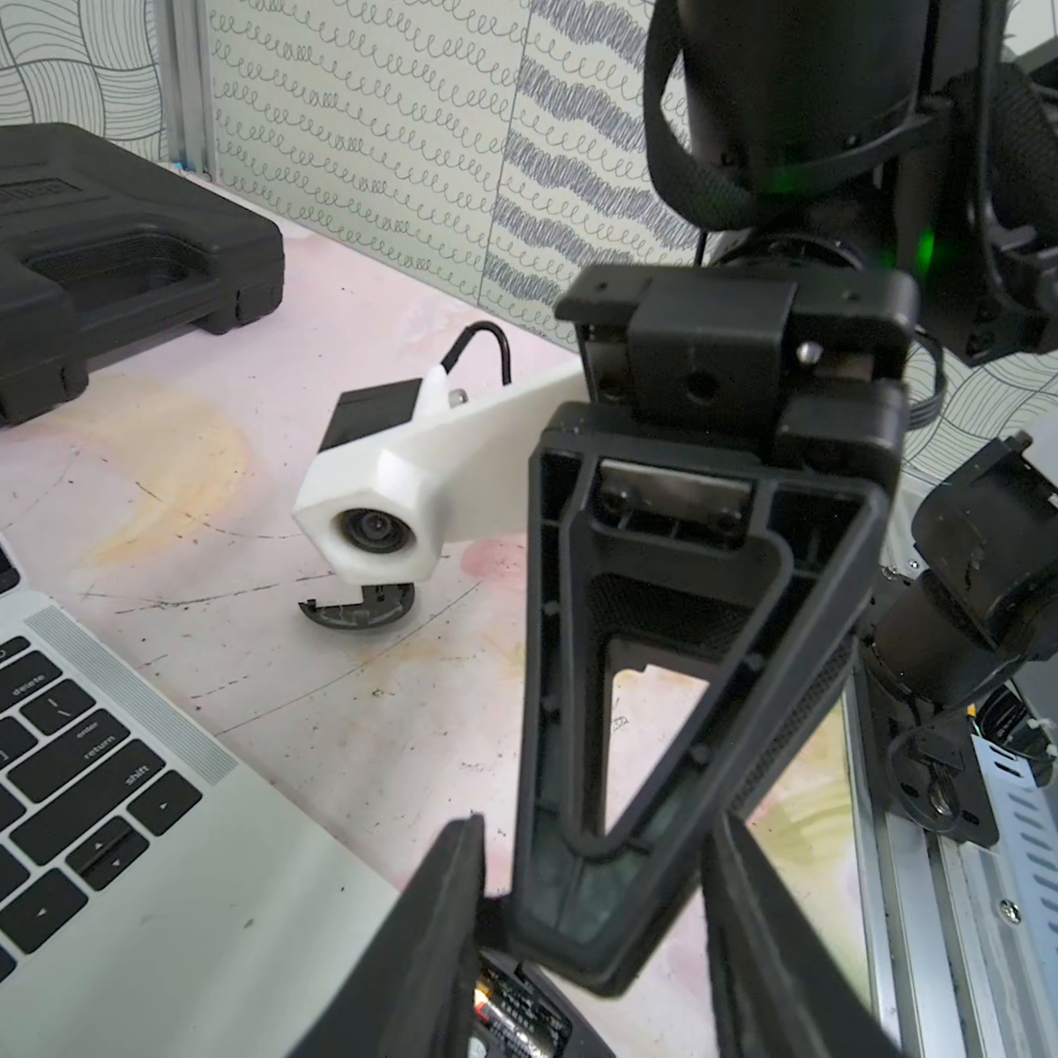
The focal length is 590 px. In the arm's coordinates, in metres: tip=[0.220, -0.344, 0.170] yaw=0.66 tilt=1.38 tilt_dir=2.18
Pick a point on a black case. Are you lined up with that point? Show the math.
Black case: pixel (25, 248)
Going straight down, the gripper lands at: (593, 850)
Offset right in the image ≈ -0.293 m
Offset up in the image ≈ 0.286 m
Image right, in the arm's axes = (cos(yaw), sin(yaw)) = (cos(0.66), sin(0.66)) = (0.790, 0.613)
Image up, in the arm's axes = (-sin(yaw), cos(yaw)) = (-0.613, 0.790)
Move = offset right × image right + offset up × image up = -0.293 × (0.790, 0.613) + 0.286 × (-0.613, 0.790) = (-0.407, 0.046) m
Goal = tip + move = (0.220, -0.344) + (-0.407, 0.046) = (-0.187, -0.298) m
Distance to move = √((-0.407)² + 0.046²) = 0.410 m
Lined up (within 0.02 m)? 0.410 ≥ 0.02, so no
